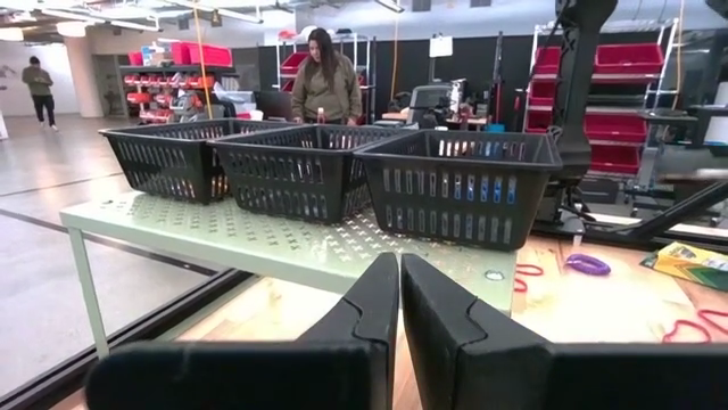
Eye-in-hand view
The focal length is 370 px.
pixel 113,39 distance from viewpoint ... 15.2 ft
camera-to-pixel 389,107 distance ... 13.5 ft
pixel 240,313 observed depth ... 1.4 ft
point-to-point distance pixel 389,107–pixel 240,313 ... 12.8 ft
estimated depth of pixel 124,262 ... 7.8 ft
pixel 257,60 observed depth ... 14.7 ft
measured depth of pixel 258,265 ... 0.7 ft
